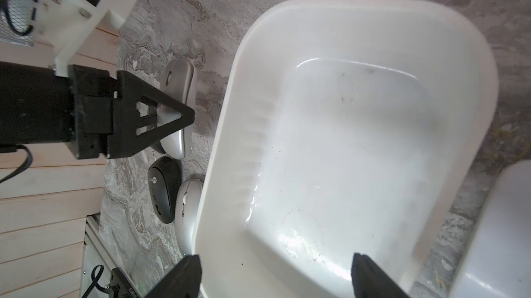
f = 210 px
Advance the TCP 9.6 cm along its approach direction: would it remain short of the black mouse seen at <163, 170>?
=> Yes
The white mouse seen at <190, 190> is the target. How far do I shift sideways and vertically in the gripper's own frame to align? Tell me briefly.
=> You'd move 11.9 cm left and 8.7 cm down.
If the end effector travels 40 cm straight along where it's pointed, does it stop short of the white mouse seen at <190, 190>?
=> No
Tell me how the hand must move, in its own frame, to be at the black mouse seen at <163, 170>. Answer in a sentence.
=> Move the gripper 17.1 cm left, 8.0 cm down and 19.9 cm forward.
